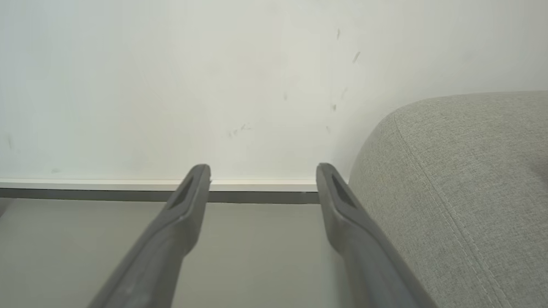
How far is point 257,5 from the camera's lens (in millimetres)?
421

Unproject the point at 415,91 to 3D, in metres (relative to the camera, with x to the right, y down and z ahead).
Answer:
(0.245, -0.109, 0.471)

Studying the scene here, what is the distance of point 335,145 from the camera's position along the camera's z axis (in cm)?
54.4

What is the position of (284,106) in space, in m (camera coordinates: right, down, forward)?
(0.019, -0.089, 0.511)

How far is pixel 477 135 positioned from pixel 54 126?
771 mm

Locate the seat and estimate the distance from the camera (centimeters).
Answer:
[470,193], 20.4 centimeters

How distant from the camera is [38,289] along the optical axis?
1.698 feet

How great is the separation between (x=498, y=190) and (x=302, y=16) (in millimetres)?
354

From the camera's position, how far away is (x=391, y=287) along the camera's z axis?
0.198 ft

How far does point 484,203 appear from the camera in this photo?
0.193m

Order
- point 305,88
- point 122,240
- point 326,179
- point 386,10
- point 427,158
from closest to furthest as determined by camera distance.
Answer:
point 326,179 < point 427,158 < point 386,10 < point 305,88 < point 122,240

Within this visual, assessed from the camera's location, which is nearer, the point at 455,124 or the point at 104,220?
the point at 455,124

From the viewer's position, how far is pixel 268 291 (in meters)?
0.491

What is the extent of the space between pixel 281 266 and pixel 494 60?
51.8 cm

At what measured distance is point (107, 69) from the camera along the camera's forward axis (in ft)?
1.654

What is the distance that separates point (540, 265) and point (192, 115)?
0.528m

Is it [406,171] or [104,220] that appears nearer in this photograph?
[406,171]

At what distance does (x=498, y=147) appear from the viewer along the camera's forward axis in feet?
0.747
